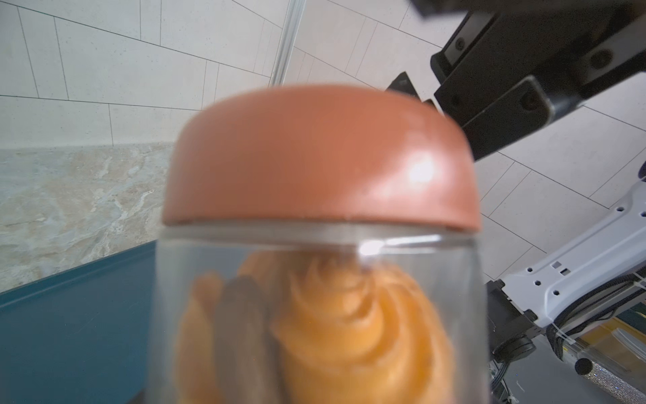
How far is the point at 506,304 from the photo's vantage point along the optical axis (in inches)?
12.69

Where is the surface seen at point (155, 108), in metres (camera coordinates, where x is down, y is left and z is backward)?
(-0.223, 0.365, -0.519)

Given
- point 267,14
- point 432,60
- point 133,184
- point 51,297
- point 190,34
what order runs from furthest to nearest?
1. point 267,14
2. point 190,34
3. point 133,184
4. point 51,297
5. point 432,60

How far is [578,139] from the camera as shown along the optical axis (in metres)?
0.47

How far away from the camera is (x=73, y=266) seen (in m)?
0.27

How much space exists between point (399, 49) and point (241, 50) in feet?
1.37

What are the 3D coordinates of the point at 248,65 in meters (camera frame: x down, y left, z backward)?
(-0.394, 0.188, -0.651)

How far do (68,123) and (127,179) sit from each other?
154mm

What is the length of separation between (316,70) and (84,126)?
0.57 metres

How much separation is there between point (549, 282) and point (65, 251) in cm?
62.3

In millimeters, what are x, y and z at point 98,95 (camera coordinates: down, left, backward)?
(-210, 414, -432)

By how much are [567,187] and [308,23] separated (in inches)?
29.84

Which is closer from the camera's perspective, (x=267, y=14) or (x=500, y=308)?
(x=500, y=308)

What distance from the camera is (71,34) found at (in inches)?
14.54

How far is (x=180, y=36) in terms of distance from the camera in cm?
48.6

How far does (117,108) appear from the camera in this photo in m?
0.47

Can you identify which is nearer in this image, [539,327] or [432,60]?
[432,60]

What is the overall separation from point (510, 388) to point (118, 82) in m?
0.89

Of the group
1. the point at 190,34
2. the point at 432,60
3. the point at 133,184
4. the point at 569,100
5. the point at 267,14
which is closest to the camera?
the point at 569,100

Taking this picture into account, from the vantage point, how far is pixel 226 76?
0.61m

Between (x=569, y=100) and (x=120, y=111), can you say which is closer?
(x=569, y=100)

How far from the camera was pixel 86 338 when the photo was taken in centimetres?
22.2

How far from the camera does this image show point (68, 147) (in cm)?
41.0
